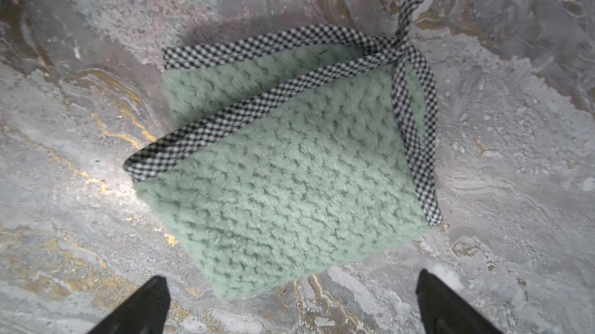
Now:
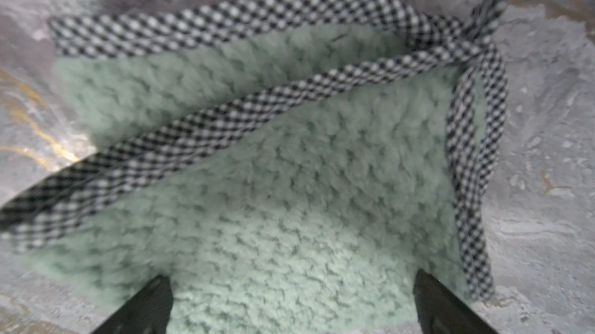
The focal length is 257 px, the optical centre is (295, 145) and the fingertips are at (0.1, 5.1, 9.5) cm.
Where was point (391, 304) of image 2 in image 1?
[374, 234]
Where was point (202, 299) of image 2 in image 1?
[241, 243]
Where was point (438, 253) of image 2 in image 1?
[400, 189]
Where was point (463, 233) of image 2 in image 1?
[414, 171]
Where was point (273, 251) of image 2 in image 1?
[289, 198]
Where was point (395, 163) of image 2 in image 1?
[363, 125]
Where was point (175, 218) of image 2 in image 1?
[226, 172]
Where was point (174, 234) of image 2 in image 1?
[224, 187]
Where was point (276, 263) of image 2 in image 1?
[291, 208]
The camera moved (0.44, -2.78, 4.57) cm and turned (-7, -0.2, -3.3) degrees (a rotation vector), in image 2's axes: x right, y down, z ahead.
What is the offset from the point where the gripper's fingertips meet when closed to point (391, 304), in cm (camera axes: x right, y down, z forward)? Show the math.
In image 1: (374, 234)
Lens distortion: small
Corrected for the turn = (374, 234) rotated by (7, 0.2, 3.3) degrees = (368, 204)
Parallax in y = 204 - 304 = -100 px
Pixels from centre = 204 - 145 = 59 px
Depth = (focal length × move down - pixels from centre × move ahead) / parallax = (257 × (-2.78) - 59 × 4.57) / (-100) = (-714.46 - 269.63) / (-100) = -984.09 / (-100) = 9.8 cm
Right of the camera ≈ 3.7 cm
Down from the camera ≈ 5.7 cm
From the fingertips = (right, down, depth) - fingertips = (3.7, 5.7, 9.8) - (0.1, 5.1, 9.5) = (3.6, 0.6, 0.3) cm
Would closing now pinch that exact spot? maybe
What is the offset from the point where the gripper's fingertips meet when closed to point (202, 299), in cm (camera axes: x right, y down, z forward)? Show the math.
In image 1: (241, 243)
Lens distortion: small
Corrected for the turn = (241, 243) rotated by (7, 0.2, 3.3) degrees = (239, 205)
Parallax in y = 205 - 299 = -94 px
Pixels from centre = 205 - 145 = 60 px
Depth = (focal length × move down - pixels from centre × move ahead) / parallax = (257 × (-2.78) - 60 × 4.57) / (-94) = (-714.46 - 274.2) / (-94) = -988.66 / (-94) = 10.5 cm
Right of the camera ≈ -3.8 cm
Down from the camera ≈ 5.9 cm
From the fingertips = (right, down, depth) - fingertips = (-3.8, 5.9, 10.5) - (0.1, 5.1, 9.5) = (-3.9, 0.8, 1.0) cm
Would closing now pinch that exact spot? maybe
